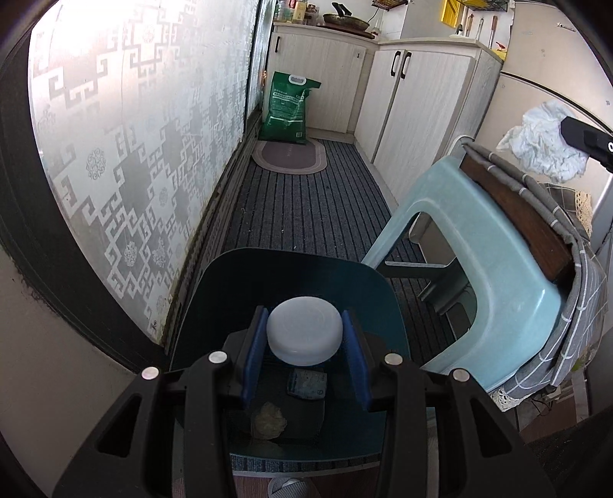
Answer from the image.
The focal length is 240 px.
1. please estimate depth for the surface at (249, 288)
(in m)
From the viewpoint of this photo, the surface at (249, 288) is 0.309 meters away.
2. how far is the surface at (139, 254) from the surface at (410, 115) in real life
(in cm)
The estimated distance from the surface at (139, 254) to the surface at (410, 115) is 90.1 centimeters.
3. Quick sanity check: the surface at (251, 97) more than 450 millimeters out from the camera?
Yes.
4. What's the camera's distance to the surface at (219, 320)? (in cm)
The camera is separated from the surface at (219, 320) by 28.2 centimeters.
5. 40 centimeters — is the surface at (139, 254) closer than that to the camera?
Yes.
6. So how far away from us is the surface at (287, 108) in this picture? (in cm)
Measured from the camera, the surface at (287, 108) is 110.2 centimeters away.
